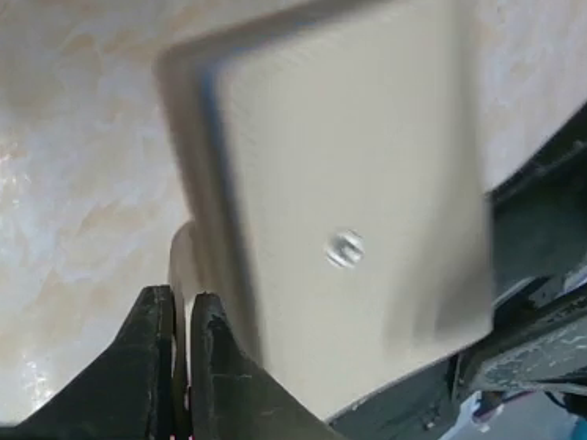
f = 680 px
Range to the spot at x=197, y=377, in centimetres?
9.5 cm

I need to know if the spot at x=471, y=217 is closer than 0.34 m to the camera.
Yes

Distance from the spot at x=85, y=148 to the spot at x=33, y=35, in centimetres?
4.9 cm

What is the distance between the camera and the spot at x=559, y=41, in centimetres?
54.9 cm

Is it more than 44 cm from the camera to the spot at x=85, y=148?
No

